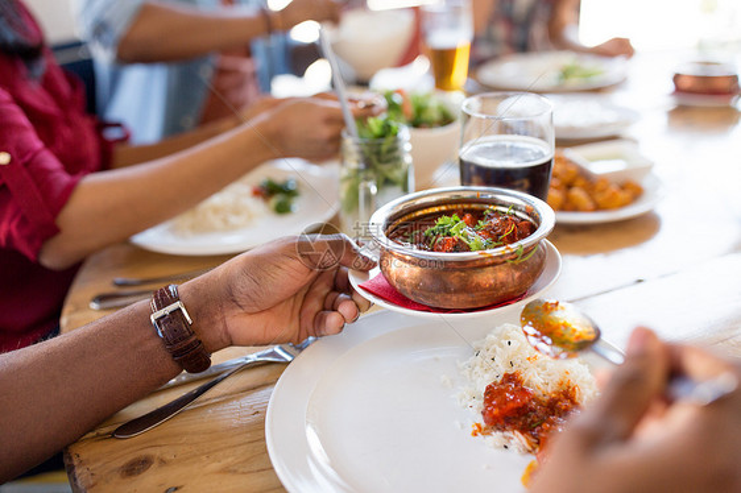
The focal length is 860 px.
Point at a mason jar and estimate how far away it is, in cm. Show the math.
Location: (372, 178)
Edge pixels: (344, 232), (402, 127)
Size in the image = sqrt((402 - 344)^2 + (232 - 127)^2) = 120 px
True size: about 12.2 cm
Depth = focal length * true size / size in the image = 860 * 12.2 / 120 = 87.4 cm
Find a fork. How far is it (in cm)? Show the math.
Location: (205, 388)
Edge pixels: (112, 435), (315, 338)
Size in the image = sqrt((315 - 112)^2 + (435 - 338)^2) = 225 px
True size: about 17.1 cm
Depth = focal length * true size / size in the image = 860 * 17.1 / 225 = 65.4 cm
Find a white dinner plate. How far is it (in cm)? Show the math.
Location: (471, 314)
Edge pixels: (365, 298), (555, 280)
Size in the image = sqrt((555 - 365)^2 + (298 - 280)^2) = 191 px
True size: about 14.7 cm
Depth = focal length * true size / size in the image = 860 * 14.7 / 191 = 66.2 cm
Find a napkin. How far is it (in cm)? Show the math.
Location: (413, 305)
Edge pixels: (359, 285), (524, 297)
Size in the image = sqrt((524 - 359)^2 + (297 - 285)^2) = 165 px
True size: about 12.7 cm
Depth = focal length * true size / size in the image = 860 * 12.7 / 165 = 66.2 cm
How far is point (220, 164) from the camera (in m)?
0.96
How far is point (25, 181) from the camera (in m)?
0.86
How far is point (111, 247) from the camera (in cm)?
95.0
